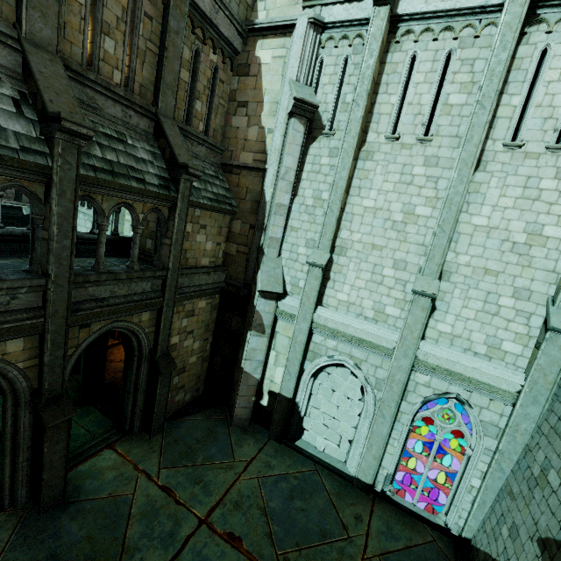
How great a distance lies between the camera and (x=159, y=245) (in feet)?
29.0

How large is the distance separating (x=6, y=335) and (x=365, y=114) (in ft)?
36.2

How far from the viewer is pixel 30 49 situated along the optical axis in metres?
5.50

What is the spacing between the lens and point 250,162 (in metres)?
11.1

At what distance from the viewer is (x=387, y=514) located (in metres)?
8.95

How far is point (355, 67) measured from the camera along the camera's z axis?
9.33 m

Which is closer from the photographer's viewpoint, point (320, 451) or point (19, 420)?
point (19, 420)

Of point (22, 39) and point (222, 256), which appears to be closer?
point (22, 39)

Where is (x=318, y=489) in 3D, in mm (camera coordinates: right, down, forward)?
(1262, 6917, 9281)

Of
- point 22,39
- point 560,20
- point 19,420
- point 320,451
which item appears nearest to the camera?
point 22,39

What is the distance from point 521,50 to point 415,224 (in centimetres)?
508

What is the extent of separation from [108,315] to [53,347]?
135cm

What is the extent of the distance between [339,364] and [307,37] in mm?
11360

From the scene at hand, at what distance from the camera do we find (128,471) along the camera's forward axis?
852 cm

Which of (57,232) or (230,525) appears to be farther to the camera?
(230,525)

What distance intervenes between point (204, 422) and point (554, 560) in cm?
1006

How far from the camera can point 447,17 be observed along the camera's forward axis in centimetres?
805

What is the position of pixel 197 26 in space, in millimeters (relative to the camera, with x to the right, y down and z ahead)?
(-2644, -8100, 8953)

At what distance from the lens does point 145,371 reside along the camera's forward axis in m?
9.52

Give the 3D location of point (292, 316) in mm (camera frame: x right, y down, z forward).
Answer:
(434, 1303, 10297)

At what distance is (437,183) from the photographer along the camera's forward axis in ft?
27.9

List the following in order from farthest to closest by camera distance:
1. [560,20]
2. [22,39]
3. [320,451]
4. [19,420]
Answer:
[320,451]
[560,20]
[19,420]
[22,39]

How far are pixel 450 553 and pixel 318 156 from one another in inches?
513
